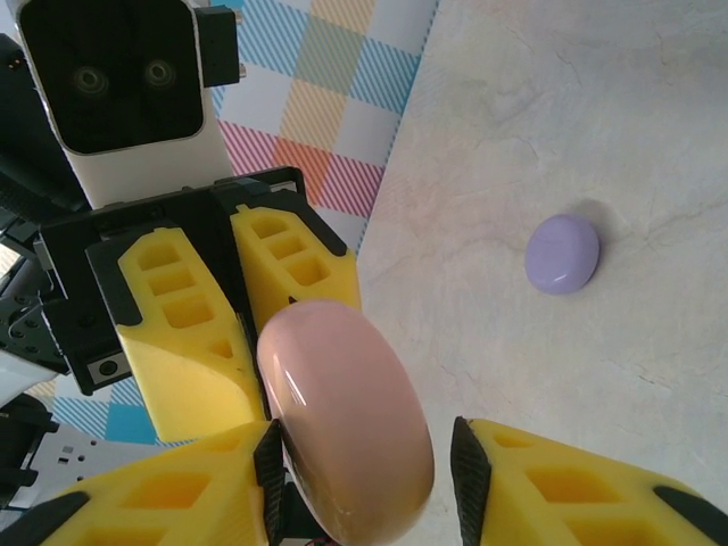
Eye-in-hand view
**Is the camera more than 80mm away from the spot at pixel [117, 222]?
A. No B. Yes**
B

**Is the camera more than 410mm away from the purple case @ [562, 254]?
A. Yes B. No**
B

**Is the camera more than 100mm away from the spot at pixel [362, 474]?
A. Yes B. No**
B

